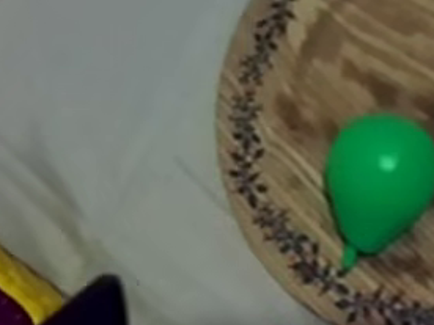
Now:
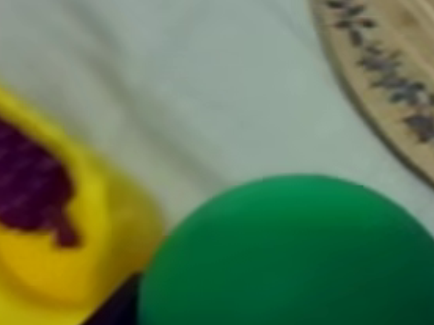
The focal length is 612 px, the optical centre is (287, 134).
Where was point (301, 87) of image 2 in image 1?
[215, 238]
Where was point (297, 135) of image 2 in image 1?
[214, 278]
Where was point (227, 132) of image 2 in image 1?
[160, 275]
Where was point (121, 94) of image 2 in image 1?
[79, 244]
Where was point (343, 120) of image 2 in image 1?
[249, 265]
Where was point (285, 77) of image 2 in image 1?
[202, 231]
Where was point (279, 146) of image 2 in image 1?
[200, 287]
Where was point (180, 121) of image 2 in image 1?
[124, 266]
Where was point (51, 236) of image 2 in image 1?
out of view
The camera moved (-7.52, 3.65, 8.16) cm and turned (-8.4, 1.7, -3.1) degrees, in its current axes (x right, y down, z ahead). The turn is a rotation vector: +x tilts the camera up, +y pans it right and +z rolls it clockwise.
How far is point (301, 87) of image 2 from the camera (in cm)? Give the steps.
In image 1: (215, 238)
Lens distortion: small
Without the rotation = (215, 238) rotated by (8.4, -1.7, 3.1) degrees = (195, 143)
Shift in x = 195 - 301 = -106 px
Pixels from centre = 195 - 287 = -92 px
Depth = (focal length * move right - pixels from centre * move ahead) / shift = (612 * (-7.52) - (-92) * 8.16) / (-106) = (-4602.24 - (-750.72)) / (-106) = -3851.52 / (-106) = 36.3 cm
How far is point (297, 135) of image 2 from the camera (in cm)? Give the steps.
In image 1: (214, 278)
Lens distortion: small
Without the rotation = (214, 278) rotated by (8.4, -1.7, 3.1) degrees = (192, 182)
Shift in x = 192 - 297 = -105 px
Pixels from centre = 192 - 287 = -95 px
Depth = (focal length * move right - pixels from centre * move ahead) / shift = (612 * (-7.52) - (-95) * 8.16) / (-105) = (-4602.24 - (-775.2)) / (-105) = -3827.04 / (-105) = 36.4 cm
